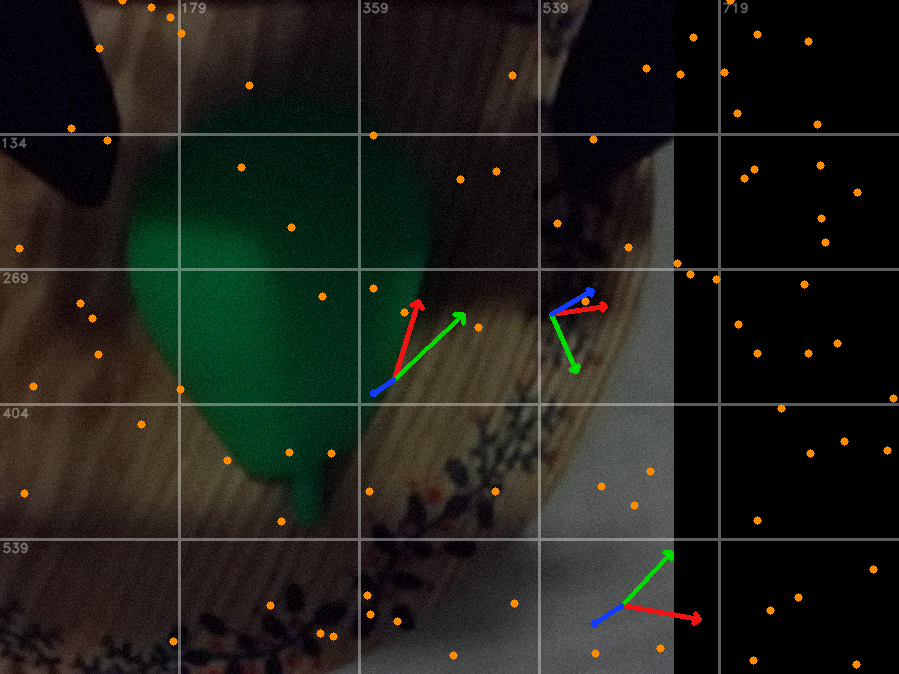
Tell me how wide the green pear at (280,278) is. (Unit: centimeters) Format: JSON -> {"answer_cm": 5.9}
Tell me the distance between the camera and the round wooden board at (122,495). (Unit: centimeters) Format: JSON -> {"answer_cm": 16.9}
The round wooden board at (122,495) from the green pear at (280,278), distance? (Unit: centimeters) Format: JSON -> {"answer_cm": 8.3}
